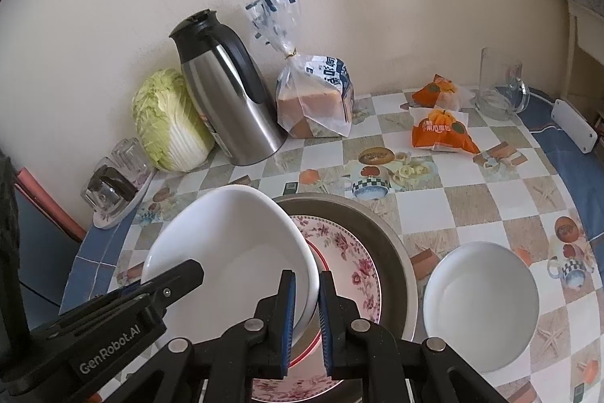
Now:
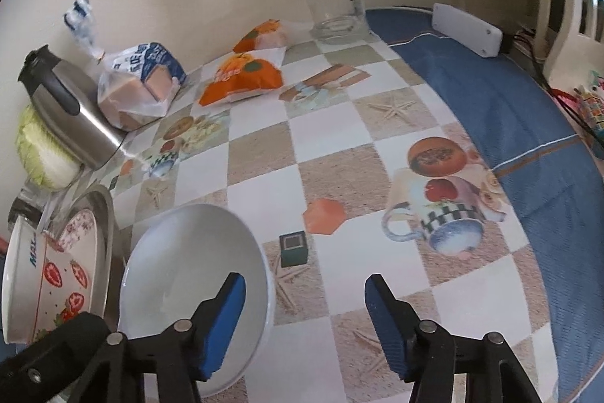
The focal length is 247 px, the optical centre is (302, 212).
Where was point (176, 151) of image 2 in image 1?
[386, 180]
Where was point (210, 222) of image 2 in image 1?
[491, 257]
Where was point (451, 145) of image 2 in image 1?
[572, 223]
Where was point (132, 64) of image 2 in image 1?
[326, 74]
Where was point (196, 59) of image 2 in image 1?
[361, 86]
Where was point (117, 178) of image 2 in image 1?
[296, 185]
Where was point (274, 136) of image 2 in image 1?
[480, 194]
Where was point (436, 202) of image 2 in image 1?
[567, 258]
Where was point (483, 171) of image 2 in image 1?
[585, 242]
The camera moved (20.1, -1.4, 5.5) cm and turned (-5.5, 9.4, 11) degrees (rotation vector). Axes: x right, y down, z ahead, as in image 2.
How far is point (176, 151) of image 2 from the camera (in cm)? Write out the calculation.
Same point in image 1: (386, 180)
Lens distortion: too large to triangulate
Depth ≈ 26.8 cm
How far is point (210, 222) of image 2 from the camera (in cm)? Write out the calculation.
Same point in image 1: (491, 257)
Lens distortion: too large to triangulate
Depth ≈ 14.5 cm
